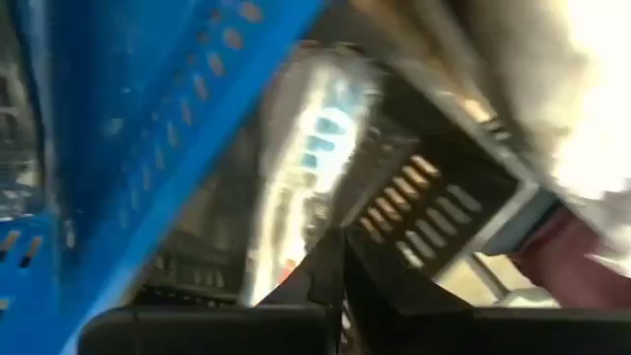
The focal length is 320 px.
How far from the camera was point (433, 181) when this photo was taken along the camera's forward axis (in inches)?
6.04

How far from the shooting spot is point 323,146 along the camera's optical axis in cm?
11.2

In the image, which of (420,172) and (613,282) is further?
(613,282)

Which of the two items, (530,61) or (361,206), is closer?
(530,61)

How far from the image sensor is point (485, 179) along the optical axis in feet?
0.453

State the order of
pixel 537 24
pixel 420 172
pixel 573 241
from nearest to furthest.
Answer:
pixel 537 24
pixel 420 172
pixel 573 241

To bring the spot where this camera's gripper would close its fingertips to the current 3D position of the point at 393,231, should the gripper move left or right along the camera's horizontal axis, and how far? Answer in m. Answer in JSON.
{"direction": "right", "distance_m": 0.028}

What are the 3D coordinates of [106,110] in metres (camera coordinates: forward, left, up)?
(0.110, 0.073, 0.024)

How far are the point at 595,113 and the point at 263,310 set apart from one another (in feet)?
0.294

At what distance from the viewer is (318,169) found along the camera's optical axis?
0.382 ft

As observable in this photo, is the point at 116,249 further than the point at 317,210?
No

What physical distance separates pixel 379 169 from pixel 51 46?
134 millimetres

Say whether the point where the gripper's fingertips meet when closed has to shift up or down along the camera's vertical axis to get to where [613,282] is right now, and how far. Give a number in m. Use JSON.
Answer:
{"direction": "down", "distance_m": 0.121}

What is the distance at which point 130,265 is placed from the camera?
8.9 centimetres

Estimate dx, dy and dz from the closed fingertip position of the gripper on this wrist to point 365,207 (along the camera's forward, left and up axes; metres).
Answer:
(0.063, -0.016, 0.005)

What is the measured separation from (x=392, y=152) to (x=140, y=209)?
0.115 metres

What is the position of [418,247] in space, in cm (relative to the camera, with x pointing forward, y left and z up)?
(15.0, -4.7, -3.1)

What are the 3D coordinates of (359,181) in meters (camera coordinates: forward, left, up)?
(0.163, -0.021, -0.001)

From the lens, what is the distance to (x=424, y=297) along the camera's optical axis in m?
0.058

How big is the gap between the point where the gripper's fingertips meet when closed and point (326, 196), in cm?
1.9

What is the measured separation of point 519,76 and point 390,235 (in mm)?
98

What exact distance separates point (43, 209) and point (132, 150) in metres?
0.040

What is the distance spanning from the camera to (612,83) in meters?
0.073

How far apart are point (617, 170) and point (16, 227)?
0.621 feet

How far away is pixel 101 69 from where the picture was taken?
10.3cm

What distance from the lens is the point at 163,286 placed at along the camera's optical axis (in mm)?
159

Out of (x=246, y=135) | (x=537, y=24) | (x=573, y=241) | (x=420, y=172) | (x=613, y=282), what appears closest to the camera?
(x=537, y=24)
